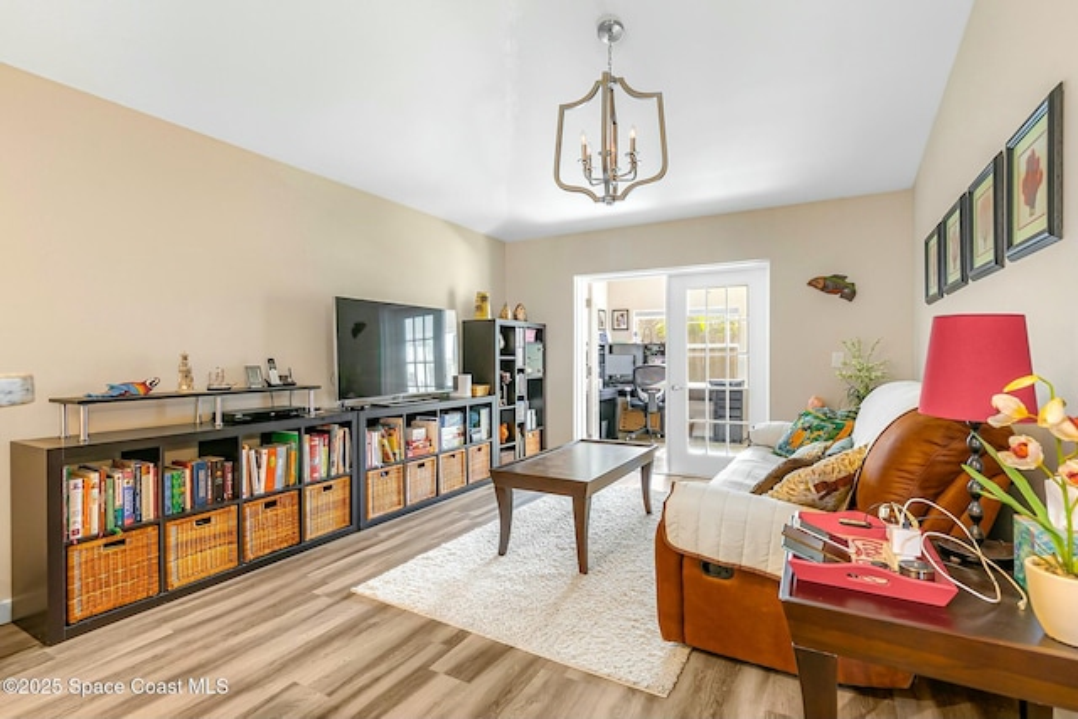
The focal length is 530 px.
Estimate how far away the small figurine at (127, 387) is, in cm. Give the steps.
Edges: (86, 395), (158, 385)
Real size ≈ 36.0 cm
Apparent size = √((158 - 86)² + (395 - 385)²) = 73 px
Depth = focal length × real size / apparent size = 530 × 36.0 / 73 = 261.4 cm
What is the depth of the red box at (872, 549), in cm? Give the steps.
Edges: (784, 549), (952, 582)
Real size ≈ 37.4 cm
Apparent size = √((952 - 784)² + (582 - 549)²) = 171 px
Depth = focal length × real size / apparent size = 530 × 37.4 / 171 = 115.9 cm
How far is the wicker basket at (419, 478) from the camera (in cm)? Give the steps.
Edges: (421, 459), (421, 502)
Real size ≈ 32.9 cm
Apparent size = 502 - 459 = 43 px
Depth = focal length × real size / apparent size = 530 × 32.9 / 43 = 405.5 cm
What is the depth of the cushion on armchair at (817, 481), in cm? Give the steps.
Edges: (767, 495), (862, 462)
Real size ≈ 38.7 cm
Apparent size = √((862 - 767)² + (495 - 462)²) = 101 px
Depth = focal length × real size / apparent size = 530 × 38.7 / 101 = 203.1 cm
